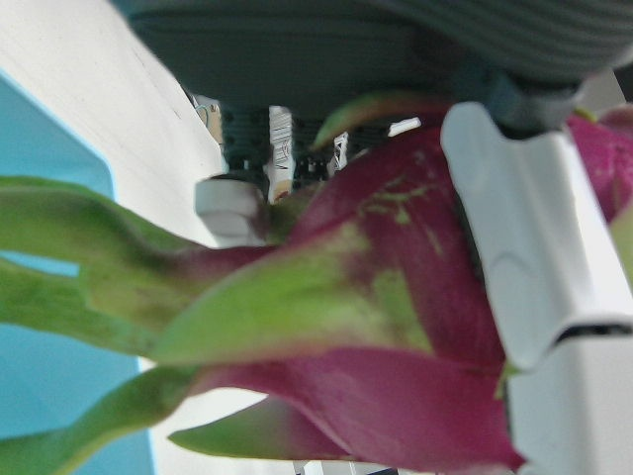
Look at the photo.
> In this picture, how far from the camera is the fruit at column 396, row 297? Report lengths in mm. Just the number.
88
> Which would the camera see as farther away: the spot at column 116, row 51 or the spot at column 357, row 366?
spot at column 116, row 51
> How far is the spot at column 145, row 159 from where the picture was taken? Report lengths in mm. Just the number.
735
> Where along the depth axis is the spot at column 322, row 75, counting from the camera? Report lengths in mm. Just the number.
93
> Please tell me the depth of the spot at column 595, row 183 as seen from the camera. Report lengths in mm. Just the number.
83
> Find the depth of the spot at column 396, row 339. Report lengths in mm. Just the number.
87
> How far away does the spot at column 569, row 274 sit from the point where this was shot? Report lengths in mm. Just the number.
61
